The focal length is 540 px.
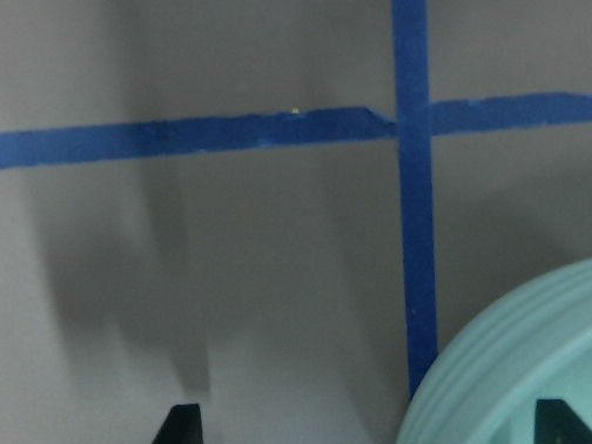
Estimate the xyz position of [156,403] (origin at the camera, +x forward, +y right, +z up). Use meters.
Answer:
(0.170, -0.043, -0.056)

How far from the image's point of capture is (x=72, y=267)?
0.16 meters

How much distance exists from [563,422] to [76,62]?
0.15m

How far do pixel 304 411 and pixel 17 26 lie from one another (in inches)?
5.40

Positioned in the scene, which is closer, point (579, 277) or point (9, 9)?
point (9, 9)

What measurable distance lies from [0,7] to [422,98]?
0.11 metres

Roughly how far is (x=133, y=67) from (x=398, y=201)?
0.274 ft

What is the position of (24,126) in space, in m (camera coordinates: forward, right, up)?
(0.149, -0.073, 0.026)

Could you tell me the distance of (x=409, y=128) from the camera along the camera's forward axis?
0.16 m

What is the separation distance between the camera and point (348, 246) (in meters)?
0.16

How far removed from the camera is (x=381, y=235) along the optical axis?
16.4cm

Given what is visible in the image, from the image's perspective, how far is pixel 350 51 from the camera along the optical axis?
151 millimetres

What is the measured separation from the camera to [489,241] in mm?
167

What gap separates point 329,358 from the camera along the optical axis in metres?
0.17

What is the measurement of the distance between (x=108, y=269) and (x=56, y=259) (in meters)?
0.01

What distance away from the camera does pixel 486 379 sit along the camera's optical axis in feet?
0.51

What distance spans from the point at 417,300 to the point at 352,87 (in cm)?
6.8

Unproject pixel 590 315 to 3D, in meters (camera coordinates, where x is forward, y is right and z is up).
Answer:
(0.154, 0.085, -0.027)

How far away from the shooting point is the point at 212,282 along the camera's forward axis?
0.534 ft
